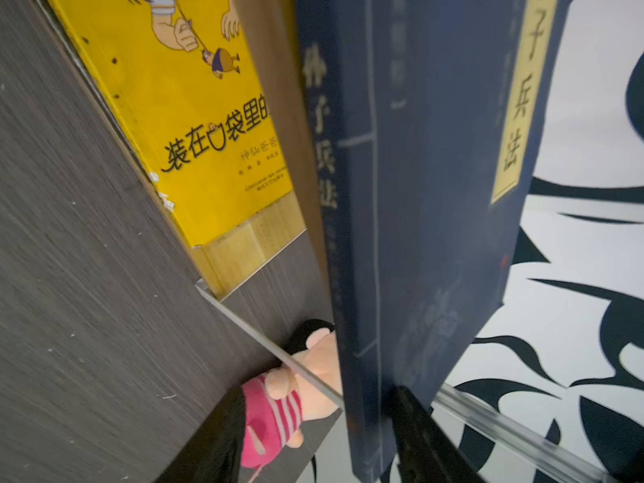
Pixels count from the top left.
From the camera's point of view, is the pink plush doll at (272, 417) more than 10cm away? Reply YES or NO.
YES
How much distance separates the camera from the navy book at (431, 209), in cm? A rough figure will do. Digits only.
8
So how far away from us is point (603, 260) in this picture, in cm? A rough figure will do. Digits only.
28
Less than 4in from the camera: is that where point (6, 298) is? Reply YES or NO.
NO
